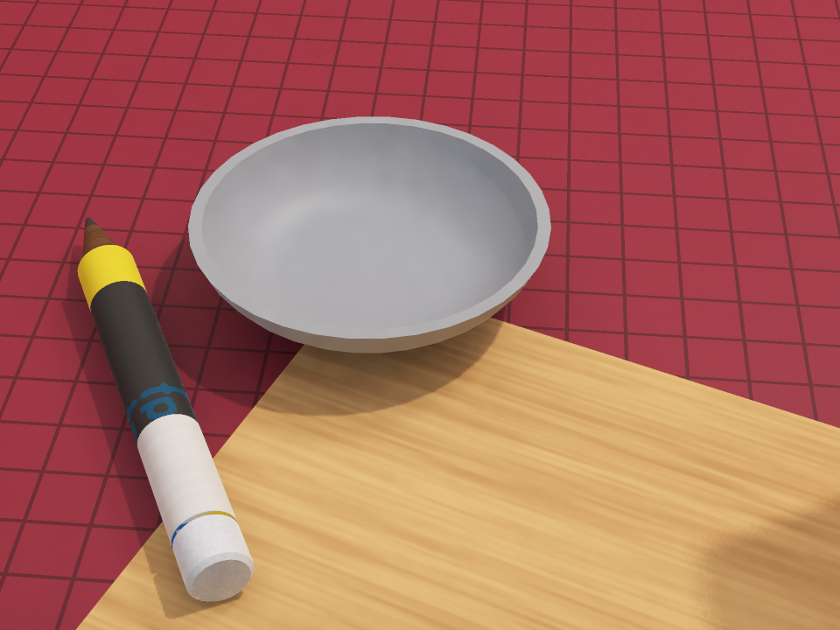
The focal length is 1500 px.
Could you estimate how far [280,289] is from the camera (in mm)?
348

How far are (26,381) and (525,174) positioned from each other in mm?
125

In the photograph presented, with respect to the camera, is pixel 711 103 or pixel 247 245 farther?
pixel 711 103

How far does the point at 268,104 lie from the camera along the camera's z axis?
0.41m

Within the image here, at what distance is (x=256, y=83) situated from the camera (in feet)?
1.39

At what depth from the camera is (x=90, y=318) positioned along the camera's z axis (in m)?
0.35

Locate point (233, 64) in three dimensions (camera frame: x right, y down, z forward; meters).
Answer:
(-0.054, -0.072, 0.430)

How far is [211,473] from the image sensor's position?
29.4cm

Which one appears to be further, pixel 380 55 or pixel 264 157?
pixel 380 55

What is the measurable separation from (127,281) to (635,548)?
12.8 cm

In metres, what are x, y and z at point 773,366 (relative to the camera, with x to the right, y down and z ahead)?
(0.079, 0.012, 0.336)

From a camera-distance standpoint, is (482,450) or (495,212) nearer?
(482,450)

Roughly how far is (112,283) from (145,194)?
5.3 centimetres

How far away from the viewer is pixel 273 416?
0.32 metres

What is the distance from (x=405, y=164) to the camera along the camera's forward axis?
37.4 centimetres

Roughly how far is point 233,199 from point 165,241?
23mm

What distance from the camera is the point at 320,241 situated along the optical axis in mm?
362
